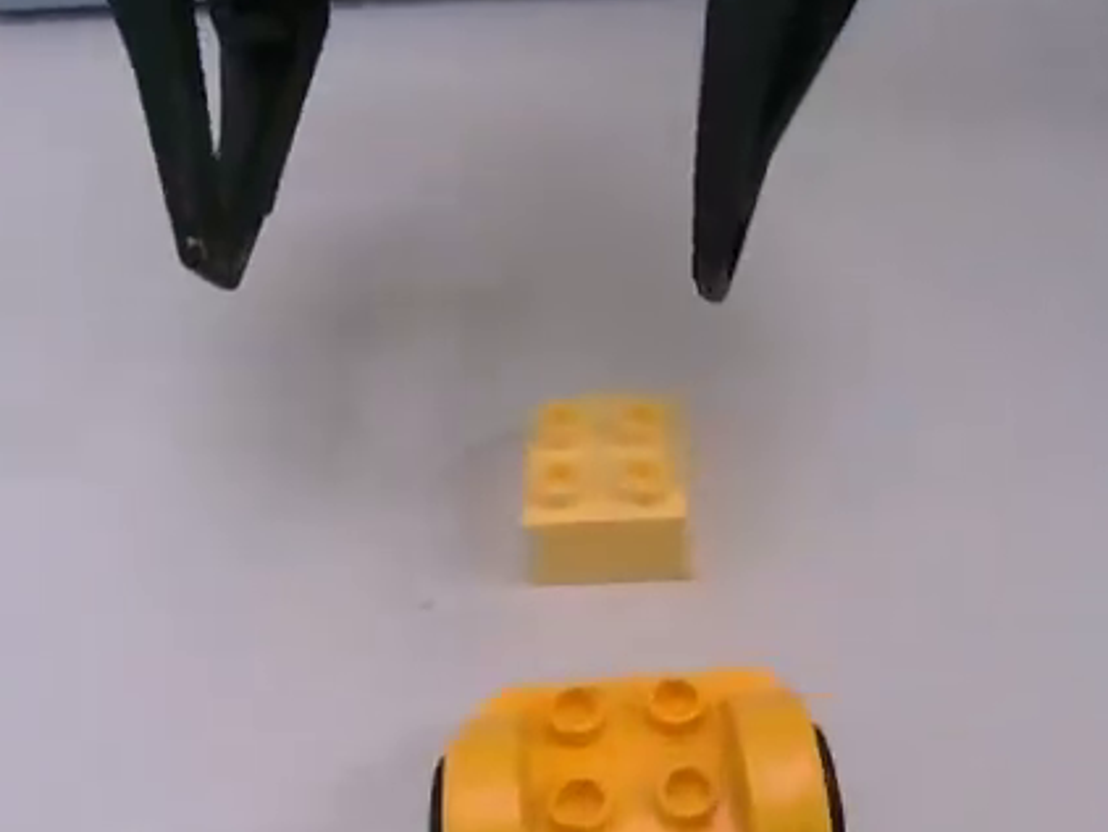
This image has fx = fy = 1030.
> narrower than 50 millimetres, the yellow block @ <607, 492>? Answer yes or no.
Yes
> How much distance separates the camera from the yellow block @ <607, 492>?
Roughly 206 millimetres
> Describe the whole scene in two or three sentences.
A pale yellow toy brick with four studs sits on a plain, light-coloured surface. Nearer the camera, an orange-yellow studded piece with rounded sides and dark edges is partly cut off by the bottom of the photo. Two dark gripper fingers reach down from the top, spread apart and holding nothing.
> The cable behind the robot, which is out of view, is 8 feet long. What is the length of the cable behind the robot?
The cable behind the robot is 8 feet long.
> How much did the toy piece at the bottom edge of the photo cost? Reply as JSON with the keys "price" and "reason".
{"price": null, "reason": "The price can't be told from the photo."}
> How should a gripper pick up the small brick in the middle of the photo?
Close the fingers gently on two opposite flat sides of the brick, then lift it straight up.
